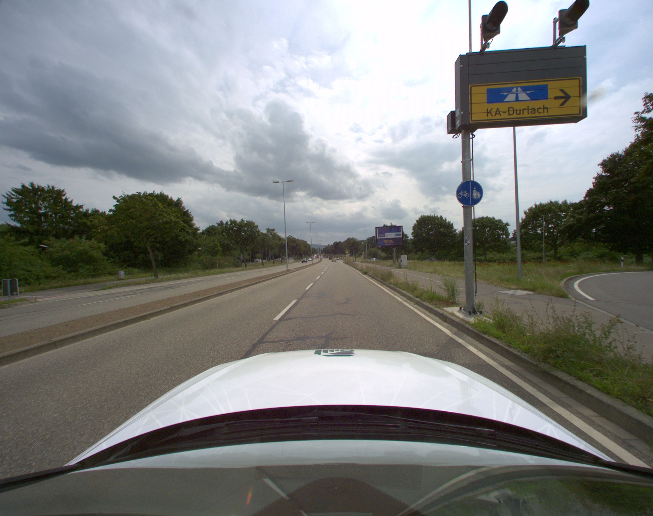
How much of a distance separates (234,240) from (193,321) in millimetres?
44884

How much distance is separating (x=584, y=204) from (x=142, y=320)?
162 ft

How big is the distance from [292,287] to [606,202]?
3883cm

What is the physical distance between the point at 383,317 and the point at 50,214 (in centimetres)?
6225

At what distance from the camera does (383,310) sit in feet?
22.7

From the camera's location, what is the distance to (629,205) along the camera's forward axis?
30057 mm

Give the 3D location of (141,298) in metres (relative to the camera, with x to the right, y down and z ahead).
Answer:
(-8.13, 1.77, 10.47)

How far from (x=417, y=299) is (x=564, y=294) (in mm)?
5528

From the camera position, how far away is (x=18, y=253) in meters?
19.7

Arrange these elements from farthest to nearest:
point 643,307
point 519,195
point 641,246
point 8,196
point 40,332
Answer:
1. point 8,196
2. point 641,246
3. point 519,195
4. point 643,307
5. point 40,332

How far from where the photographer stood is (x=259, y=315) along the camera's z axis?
6.50 m

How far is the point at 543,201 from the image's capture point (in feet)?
155

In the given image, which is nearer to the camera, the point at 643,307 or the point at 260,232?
the point at 643,307

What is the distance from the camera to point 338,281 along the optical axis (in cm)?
1533

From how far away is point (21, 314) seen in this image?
788 centimetres

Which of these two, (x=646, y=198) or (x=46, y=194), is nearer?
(x=646, y=198)

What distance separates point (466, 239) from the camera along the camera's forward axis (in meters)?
56.5

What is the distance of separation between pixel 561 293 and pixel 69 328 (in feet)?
46.4

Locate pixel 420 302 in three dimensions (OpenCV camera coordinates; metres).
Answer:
(2.79, 1.42, 7.63)

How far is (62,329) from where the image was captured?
4.91 meters

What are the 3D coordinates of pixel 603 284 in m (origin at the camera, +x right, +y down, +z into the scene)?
(13.85, 1.42, 12.41)

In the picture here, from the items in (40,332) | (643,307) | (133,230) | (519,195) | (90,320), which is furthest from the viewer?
(133,230)

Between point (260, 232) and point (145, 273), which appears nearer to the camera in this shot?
point (145, 273)
